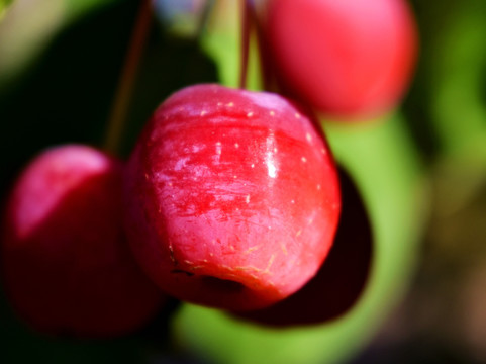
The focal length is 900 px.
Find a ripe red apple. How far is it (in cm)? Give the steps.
Pixel: (230, 198)
Opposite edges: (210, 85), (251, 307)
Size in pixels = sqrt((251 - 210)^2 + (307 - 85)^2) = 226 px
True size ≈ 2.8 cm
Depth = focal length * true size / size in pixels = 900 * 2.8 / 226 = 11.2 cm
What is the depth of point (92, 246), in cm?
13.1
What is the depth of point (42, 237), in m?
0.134
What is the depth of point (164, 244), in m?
0.110
